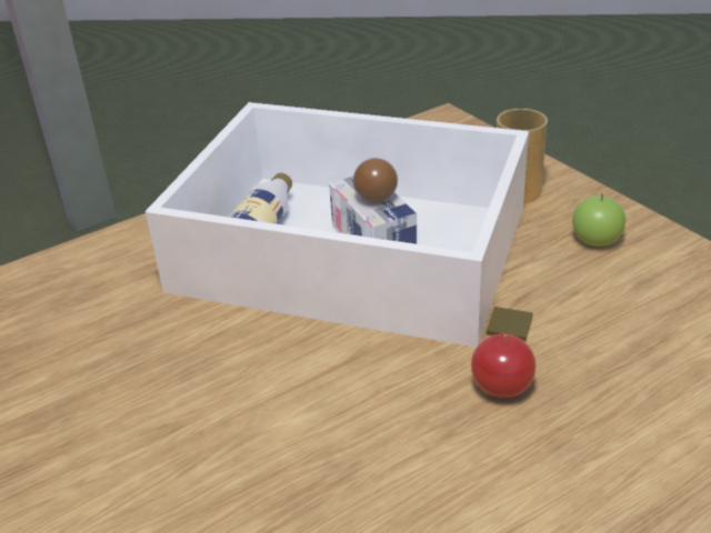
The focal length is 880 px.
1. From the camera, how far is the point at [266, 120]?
126.1 cm
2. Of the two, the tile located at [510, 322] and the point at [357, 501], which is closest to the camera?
the point at [357, 501]
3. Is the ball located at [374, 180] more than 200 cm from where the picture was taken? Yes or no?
no
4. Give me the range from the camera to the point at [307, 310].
104.9 cm
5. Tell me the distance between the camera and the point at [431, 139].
119.3 cm
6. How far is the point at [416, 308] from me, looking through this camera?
99.3 cm
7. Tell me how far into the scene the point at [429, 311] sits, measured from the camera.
99.0 cm
